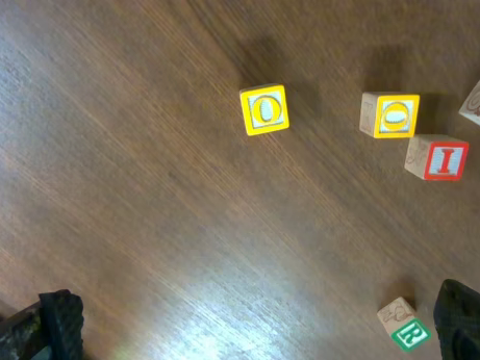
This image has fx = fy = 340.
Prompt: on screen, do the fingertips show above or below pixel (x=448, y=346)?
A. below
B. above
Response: B

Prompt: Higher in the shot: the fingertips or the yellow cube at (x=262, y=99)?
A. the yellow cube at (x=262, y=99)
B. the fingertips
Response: A

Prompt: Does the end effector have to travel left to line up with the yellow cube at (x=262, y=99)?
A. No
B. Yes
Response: A

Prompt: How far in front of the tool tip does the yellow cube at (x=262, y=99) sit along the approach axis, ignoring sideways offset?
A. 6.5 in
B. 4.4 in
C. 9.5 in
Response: A

